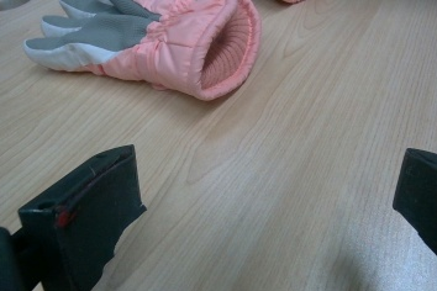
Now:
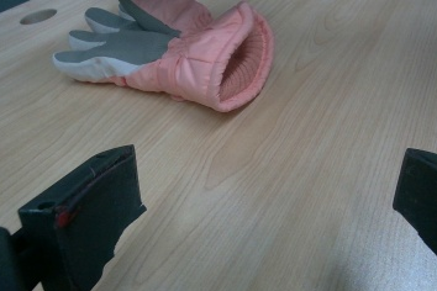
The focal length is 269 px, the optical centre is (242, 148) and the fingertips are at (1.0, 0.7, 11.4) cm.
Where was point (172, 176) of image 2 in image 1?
[152, 170]
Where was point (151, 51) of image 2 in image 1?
[129, 36]
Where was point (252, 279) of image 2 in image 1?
[236, 278]
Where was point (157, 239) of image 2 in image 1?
[135, 238]
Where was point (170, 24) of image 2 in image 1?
[149, 7]
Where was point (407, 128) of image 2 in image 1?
[401, 116]
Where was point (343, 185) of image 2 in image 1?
[334, 176]
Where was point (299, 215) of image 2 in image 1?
[286, 209]
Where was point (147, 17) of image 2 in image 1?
[125, 1]
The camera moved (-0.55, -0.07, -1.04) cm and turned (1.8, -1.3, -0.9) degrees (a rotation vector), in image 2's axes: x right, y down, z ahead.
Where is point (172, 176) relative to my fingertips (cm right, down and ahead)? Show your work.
In image 1: (152, 170)
Lens distortion: small
Corrected for the turn = (152, 170) rotated by (-1.8, 1.3, 0.9) degrees = (158, 177)
Shift in x = 158 − 172 = -14 px
Pixels from centre = 158 − 242 = -84 px
Depth = (focal length × move right − pixels from centre × move ahead) / shift = (269 × (-0.55) − (-84) × (-1.04)) / (-14) = (-147.95 − 87.36) / (-14) = -235.31 / (-14) = 16.8 cm
Right of the camera = (x − centre x) × depth / focal length = (172 − 242) × 16.8 / 269 = -4.4 cm
Down from the camera = (y − centre y) × depth / focal length = (176 − 148) × 16.8 / 269 = 1.7 cm
Offset = (right, down, depth) − fingertips = (-4.4, 1.7, 16.8) − (1.0, 0.7, 11.4) = (-5.4, 1.0, 5.4) cm
Would closing now pinch that exact spot? no
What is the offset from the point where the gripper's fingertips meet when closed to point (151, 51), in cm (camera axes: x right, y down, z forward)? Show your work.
In image 1: (129, 36)
Lens distortion: small
Corrected for the turn = (129, 36) rotated by (-1.8, 1.3, 0.9) degrees = (139, 45)
Shift in x = 139 − 151 = -12 px
Pixels from centre = 139 − 242 = -103 px
Depth = (focal length × move right − pixels from centre × move ahead) / shift = (269 × (-0.55) − (-103) × (-1.04)) / (-12) = (-147.95 − 107.12) / (-12) = -255.07 / (-12) = 21.3 cm
Right of the camera = (x − centre x) × depth / focal length = (151 − 242) × 21.3 / 269 = -7.2 cm
Down from the camera = (y − centre y) × depth / focal length = (51 − 148) × 21.3 / 269 = -7.7 cm
Offset = (right, down, depth) − fingertips = (-7.2, -7.7, 21.3) − (1.0, 0.7, 11.4) = (-8.2, -8.4, 9.9) cm
Would closing now pinch that exact spot? no
